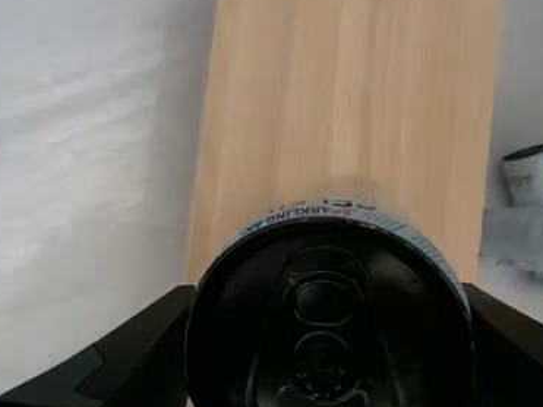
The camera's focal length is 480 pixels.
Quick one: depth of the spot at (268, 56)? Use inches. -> 10.5 inches
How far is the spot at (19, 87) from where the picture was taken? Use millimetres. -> 355 millimetres
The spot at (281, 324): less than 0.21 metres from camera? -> yes
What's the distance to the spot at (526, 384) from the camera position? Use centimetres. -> 7.1 centimetres
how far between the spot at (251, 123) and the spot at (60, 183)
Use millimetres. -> 184 millimetres
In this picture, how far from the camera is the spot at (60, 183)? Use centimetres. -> 36.2 centimetres
